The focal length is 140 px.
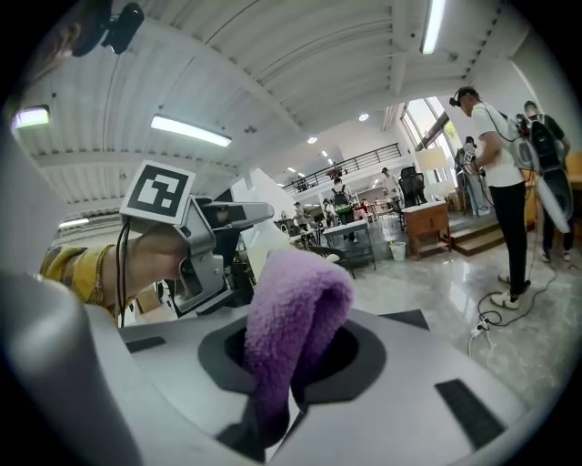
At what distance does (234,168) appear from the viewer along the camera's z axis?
10.581 ft

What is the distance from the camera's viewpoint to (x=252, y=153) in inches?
114.64

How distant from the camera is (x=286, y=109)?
1856 mm

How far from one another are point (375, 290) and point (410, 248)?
114.2 centimetres

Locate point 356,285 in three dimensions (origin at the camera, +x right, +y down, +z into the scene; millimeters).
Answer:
(866, 722, 1750)

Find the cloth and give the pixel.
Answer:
(296, 310)

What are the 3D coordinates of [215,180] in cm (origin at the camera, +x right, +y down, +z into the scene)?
(-226.2, -153.8, 354.8)

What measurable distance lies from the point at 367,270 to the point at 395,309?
99.6 centimetres

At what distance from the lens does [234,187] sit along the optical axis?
12.402ft

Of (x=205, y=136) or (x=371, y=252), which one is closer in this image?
(x=205, y=136)

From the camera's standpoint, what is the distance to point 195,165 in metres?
2.325

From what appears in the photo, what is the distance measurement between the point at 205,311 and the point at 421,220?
241.6cm

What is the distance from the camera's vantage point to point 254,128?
1734 millimetres

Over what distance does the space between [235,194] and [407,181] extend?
4127 mm

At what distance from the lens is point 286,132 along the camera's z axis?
8.124ft

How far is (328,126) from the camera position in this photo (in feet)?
7.137

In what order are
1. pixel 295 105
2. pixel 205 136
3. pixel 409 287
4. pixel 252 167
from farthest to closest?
1. pixel 252 167
2. pixel 295 105
3. pixel 205 136
4. pixel 409 287
